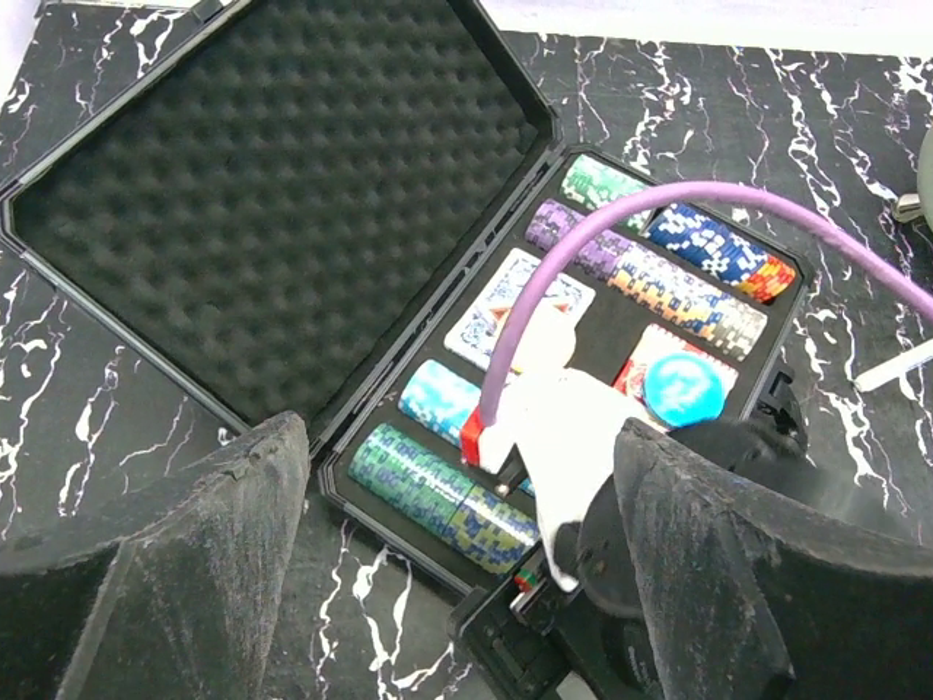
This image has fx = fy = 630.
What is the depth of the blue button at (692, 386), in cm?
39.9
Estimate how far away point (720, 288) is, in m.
0.443
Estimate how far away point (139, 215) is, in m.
0.344
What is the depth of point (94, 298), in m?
0.325
